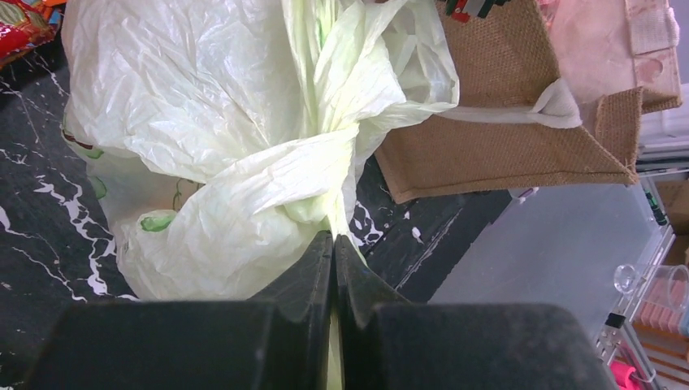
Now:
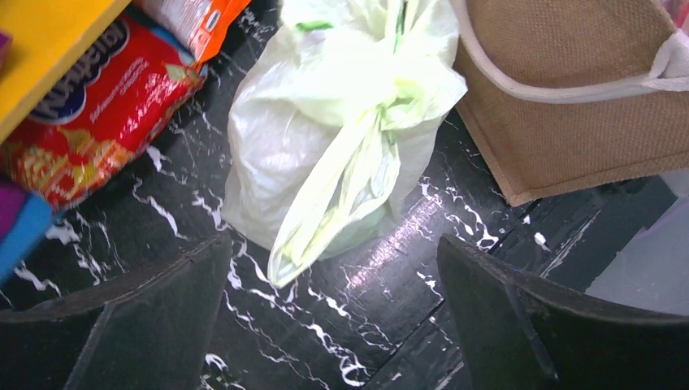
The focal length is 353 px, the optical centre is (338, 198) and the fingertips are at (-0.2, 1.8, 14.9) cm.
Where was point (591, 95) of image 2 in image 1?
[479, 116]
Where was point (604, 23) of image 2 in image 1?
[504, 56]
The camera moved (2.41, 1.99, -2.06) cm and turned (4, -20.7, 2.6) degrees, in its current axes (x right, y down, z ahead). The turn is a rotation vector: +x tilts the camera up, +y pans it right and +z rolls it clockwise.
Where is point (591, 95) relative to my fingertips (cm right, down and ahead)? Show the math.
Same point in image 1: (479, 116)
Lens distortion: small
With the camera's turn undone = (479, 116) rotated by (-4, 20.7, -2.6) degrees = (652, 113)
Shift in x = 652 − 591 = 61 px
Pixels from centre = 652 − 338 = 314 px
Depth = (focal length × move right − pixels from centre × move ahead) ÷ shift = (353 × 2.41 − 314 × (-2.06)) ÷ 61 = (850.73 − (-646.84)) ÷ 61 = 1497.57 ÷ 61 = 24.6 cm
Right of the camera ≈ 18.0 cm
Down from the camera ≈ -7.3 cm
Offset = (right, down, depth) − fingertips = (18.0, -7.3, 24.6) − (-0.2, 1.8, 14.9) = (18.2, -9.1, 9.7) cm
If I closed now, would that point be between the fingertips? no
